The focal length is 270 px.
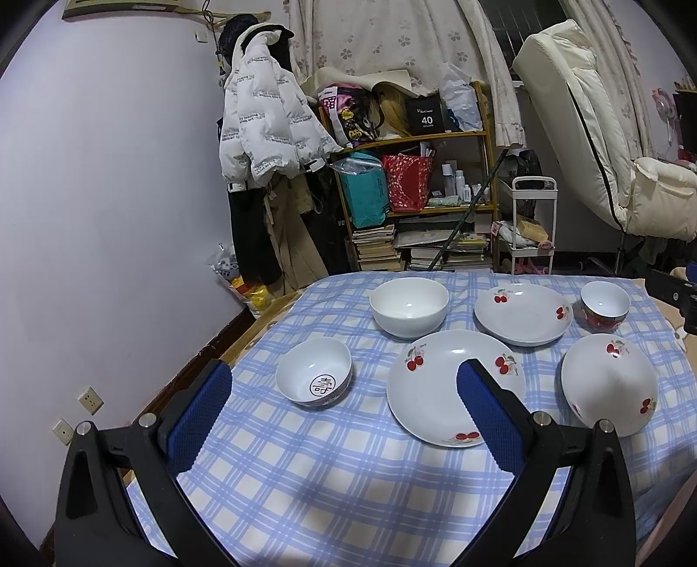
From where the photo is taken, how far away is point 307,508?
0.714 feet

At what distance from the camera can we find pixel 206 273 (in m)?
1.176

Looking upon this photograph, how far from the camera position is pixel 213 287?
1.218m

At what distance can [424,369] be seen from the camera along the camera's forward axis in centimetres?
36.9

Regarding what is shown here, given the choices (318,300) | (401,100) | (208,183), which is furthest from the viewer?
(208,183)

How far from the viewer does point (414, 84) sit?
3.390 feet

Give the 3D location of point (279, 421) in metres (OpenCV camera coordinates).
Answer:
(-0.093, 0.196, 0.340)

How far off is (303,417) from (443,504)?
222 millimetres

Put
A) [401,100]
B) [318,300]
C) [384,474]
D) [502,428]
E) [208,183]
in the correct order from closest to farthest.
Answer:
[502,428]
[384,474]
[318,300]
[401,100]
[208,183]

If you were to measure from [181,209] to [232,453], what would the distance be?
3.662 feet

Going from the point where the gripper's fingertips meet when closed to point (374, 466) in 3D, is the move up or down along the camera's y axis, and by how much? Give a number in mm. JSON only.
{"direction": "down", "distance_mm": 177}

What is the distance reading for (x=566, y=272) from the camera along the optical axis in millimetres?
1108

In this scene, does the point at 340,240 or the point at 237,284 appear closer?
the point at 237,284

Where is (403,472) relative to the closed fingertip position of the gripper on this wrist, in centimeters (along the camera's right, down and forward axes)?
(6.6, 17.7, 11.3)

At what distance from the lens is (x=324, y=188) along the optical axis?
131.0cm

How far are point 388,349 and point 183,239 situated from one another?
3.519 ft

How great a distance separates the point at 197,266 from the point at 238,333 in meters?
0.424

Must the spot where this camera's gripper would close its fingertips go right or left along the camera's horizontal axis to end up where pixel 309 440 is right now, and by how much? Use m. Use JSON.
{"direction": "left", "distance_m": 0.046}

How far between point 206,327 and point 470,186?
4.721ft

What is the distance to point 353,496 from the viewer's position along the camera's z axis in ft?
0.749

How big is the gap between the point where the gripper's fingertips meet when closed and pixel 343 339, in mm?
342

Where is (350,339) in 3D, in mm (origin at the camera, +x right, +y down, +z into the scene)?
(9, 97, 467)

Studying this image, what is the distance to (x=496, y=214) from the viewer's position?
0.995 m

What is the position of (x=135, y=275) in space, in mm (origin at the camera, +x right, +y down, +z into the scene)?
(-862, -35, 859)

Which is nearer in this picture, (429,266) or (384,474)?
(384,474)

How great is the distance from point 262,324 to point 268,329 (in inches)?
3.09
